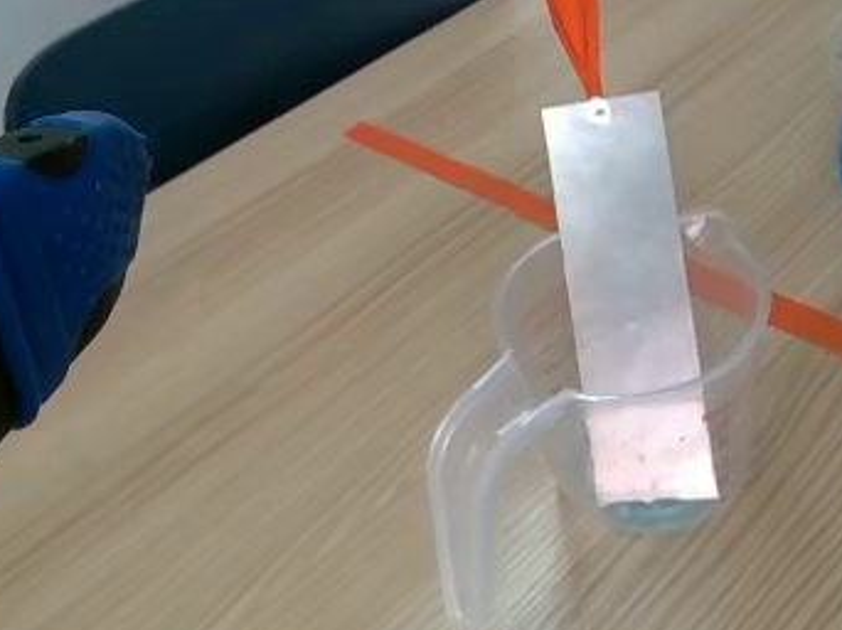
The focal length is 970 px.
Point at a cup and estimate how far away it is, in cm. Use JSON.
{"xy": [525, 402], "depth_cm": 31.0}
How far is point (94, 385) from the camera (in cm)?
48.0
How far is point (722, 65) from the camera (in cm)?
61.7
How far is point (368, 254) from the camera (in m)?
0.526
